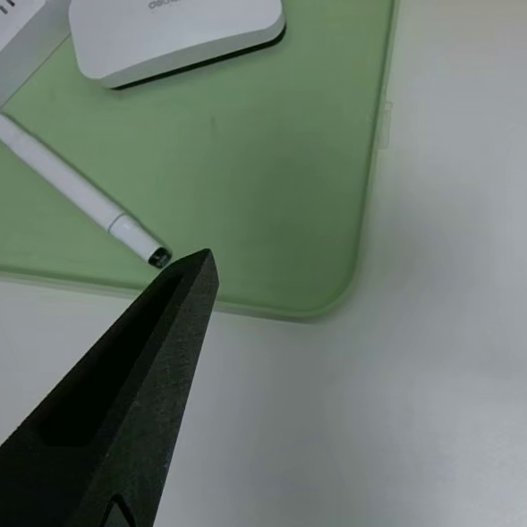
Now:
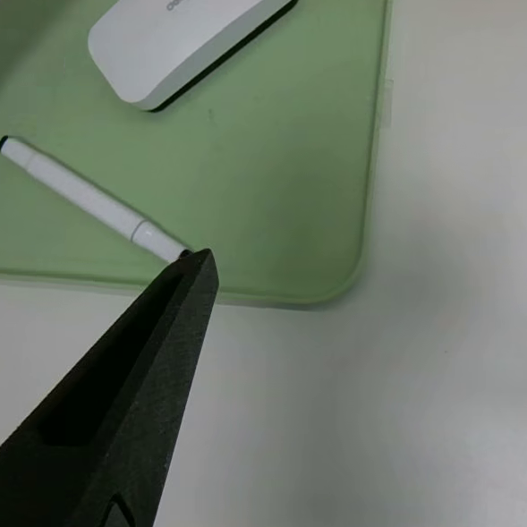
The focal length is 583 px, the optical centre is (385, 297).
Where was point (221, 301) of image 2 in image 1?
[219, 305]
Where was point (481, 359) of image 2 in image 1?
[465, 376]
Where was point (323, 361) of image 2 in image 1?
[313, 372]
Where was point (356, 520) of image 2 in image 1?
[339, 524]
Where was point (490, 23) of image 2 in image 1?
[489, 52]
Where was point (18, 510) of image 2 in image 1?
on the gripper
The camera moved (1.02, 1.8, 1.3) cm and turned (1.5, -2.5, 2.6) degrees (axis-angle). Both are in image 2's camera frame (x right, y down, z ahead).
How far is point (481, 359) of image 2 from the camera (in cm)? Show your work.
Match in image 1: (465, 376)
Lens distortion: small
Corrected for the turn = (465, 376) rotated by (-1.5, 2.5, -2.6) degrees = (495, 388)
Disparity in y = 388 − 359 = 29 px
Pixels from centre = 388 − 297 = 91 px
Depth = (focal length × move down − pixels from centre × move ahead) ÷ disparity = (583 × 1.8 − 91 × 1.3) ÷ 29 = (1049.4 − 118.3) ÷ 29 = 931.1 ÷ 29 = 32.1 cm
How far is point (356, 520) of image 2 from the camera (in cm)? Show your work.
Match in image 1: (339, 524)
Lens distortion: small
Corrected for the turn = (339, 524) rotated by (-1.5, 2.5, -2.6) degrees = (375, 543)
Disparity in y = 543 − 520 = 23 px
Pixels from centre = 543 − 297 = 246 px
Depth = (focal length × move down − pixels from centre × move ahead) ÷ disparity = (583 × 1.8 − 246 × 1.3) ÷ 23 = (1049.4 − 319.8) ÷ 23 = 729.6 ÷ 23 = 31.7 cm
